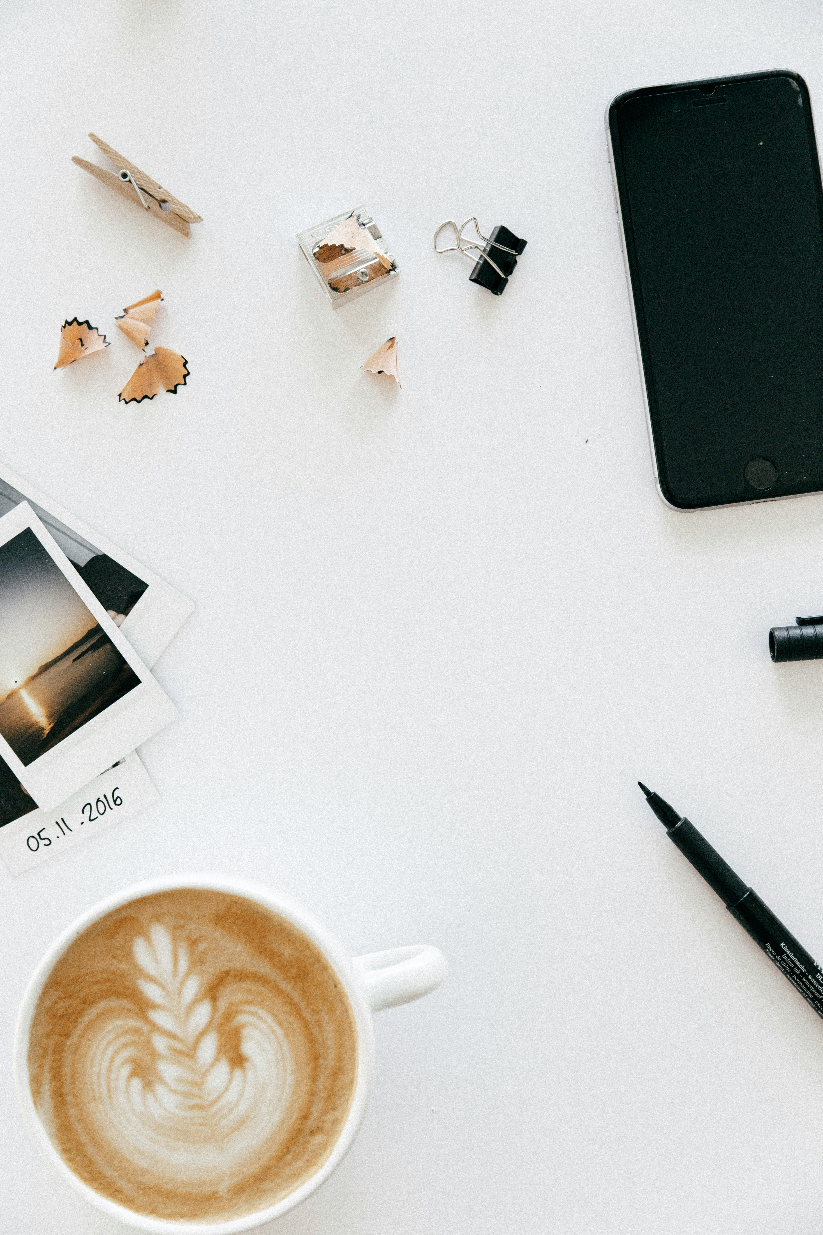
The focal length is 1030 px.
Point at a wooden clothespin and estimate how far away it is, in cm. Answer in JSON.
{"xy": [139, 189], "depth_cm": 32.3}
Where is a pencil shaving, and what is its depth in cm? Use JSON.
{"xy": [351, 243], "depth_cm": 32.0}
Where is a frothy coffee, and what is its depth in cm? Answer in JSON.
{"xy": [194, 1057], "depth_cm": 29.6}
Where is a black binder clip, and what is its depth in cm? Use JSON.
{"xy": [481, 254], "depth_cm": 33.1}
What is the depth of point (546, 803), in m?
0.338
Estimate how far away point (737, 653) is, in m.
0.338
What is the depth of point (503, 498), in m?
0.337
